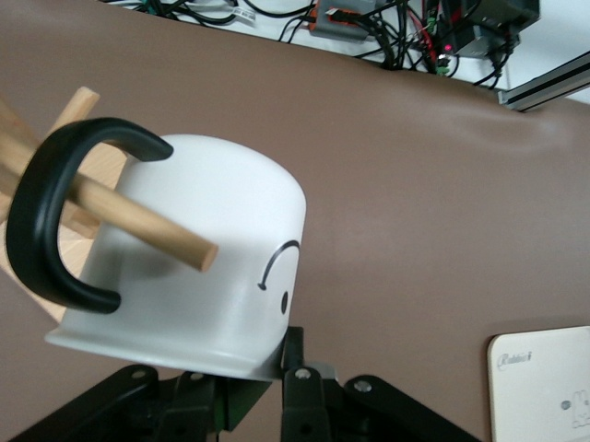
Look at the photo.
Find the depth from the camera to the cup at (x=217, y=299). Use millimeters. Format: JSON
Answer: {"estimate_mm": 117}
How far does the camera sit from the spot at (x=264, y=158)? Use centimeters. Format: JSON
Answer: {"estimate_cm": 14}
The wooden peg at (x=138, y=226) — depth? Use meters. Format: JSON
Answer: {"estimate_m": 0.10}
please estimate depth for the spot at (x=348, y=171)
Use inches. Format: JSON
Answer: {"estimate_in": 21}
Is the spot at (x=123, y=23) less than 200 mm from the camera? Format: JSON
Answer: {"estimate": false}
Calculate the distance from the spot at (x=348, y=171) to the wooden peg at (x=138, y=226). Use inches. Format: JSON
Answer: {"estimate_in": 18}
